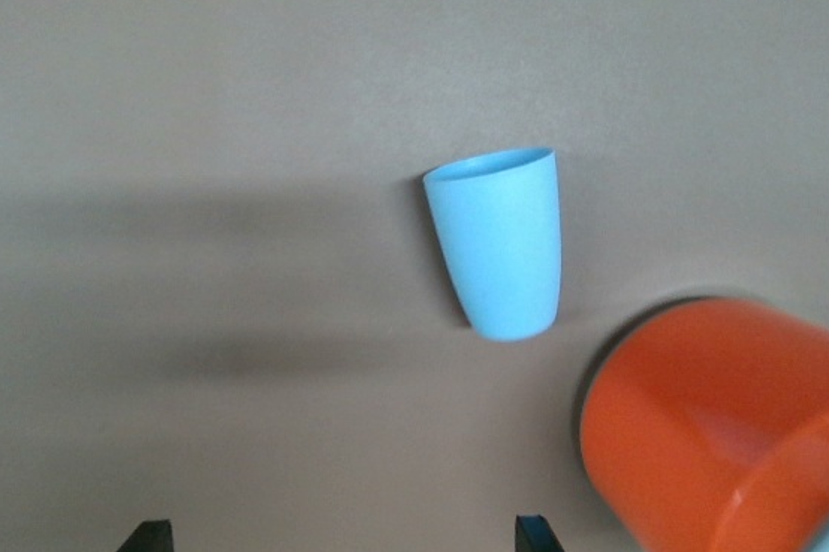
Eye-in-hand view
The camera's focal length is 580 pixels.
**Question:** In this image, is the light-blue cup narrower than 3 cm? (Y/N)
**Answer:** N.

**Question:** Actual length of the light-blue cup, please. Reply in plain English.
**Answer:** My estimate is 11.8 cm.

